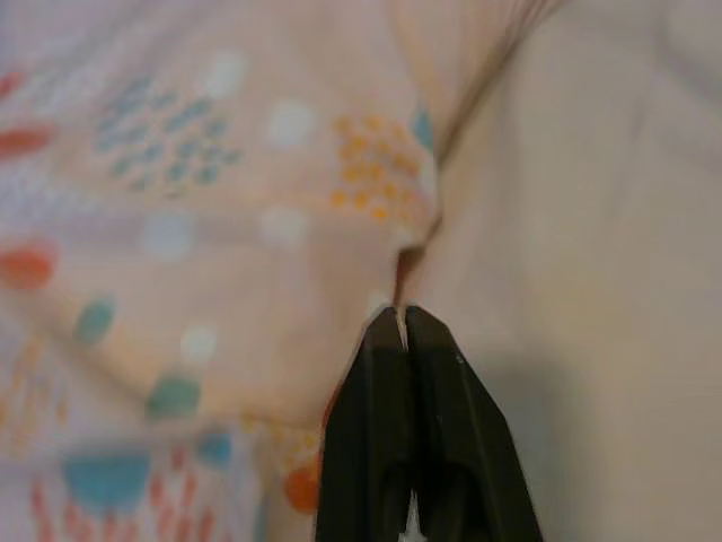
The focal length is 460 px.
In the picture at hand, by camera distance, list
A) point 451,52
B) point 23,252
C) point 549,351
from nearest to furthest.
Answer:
point 23,252 < point 549,351 < point 451,52

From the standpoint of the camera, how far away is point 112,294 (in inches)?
6.12

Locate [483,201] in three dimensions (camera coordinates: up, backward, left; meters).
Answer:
(0.033, -0.232, -0.061)

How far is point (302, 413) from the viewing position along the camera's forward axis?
0.165 m

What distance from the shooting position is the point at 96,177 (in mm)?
173

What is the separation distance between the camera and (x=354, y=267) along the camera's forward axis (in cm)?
18.8

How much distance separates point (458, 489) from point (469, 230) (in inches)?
6.71

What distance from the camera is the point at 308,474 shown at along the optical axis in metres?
0.163

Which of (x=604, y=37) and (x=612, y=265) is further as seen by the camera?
(x=604, y=37)

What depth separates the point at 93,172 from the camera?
0.174 metres

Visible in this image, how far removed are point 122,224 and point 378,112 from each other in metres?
0.117

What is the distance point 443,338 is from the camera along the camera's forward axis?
0.085m

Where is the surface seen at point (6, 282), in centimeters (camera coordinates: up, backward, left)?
(-0.6, -15.7, 12.4)

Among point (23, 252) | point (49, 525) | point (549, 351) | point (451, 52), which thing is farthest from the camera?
point (451, 52)

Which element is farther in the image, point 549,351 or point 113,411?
point 549,351

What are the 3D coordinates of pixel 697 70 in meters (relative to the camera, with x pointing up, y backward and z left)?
(0.094, -0.218, -0.159)

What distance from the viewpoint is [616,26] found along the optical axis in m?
0.264

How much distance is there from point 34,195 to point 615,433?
0.776 ft

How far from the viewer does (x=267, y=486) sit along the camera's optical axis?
0.150 meters

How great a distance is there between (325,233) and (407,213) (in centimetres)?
5.1

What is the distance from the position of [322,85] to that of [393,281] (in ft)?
0.302

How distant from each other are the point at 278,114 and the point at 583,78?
0.573 feet

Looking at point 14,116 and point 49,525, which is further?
point 14,116
